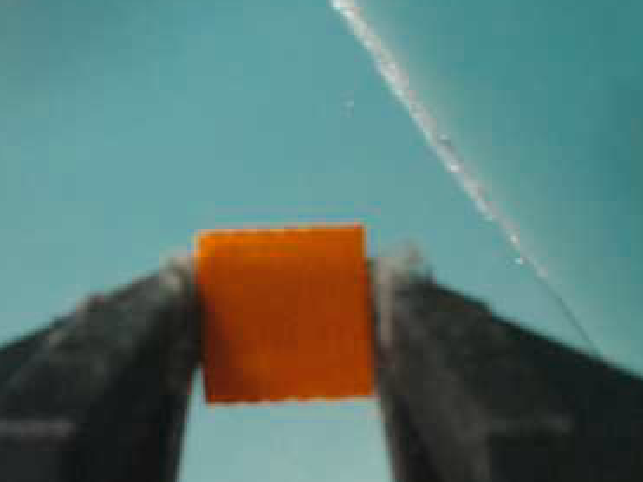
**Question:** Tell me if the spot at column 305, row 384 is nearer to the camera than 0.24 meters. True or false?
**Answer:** True.

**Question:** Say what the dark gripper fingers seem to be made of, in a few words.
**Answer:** Dark plastic or rubber, perhaps

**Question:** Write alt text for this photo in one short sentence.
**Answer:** Two dark gripper fingers hold an orange square piece above a teal surface.

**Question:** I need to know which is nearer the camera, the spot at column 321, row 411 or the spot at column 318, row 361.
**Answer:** The spot at column 318, row 361.

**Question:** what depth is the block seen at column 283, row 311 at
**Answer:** Approx. 0.153 meters.

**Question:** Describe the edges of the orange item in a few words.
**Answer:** Slightly jagged top and bottom edges

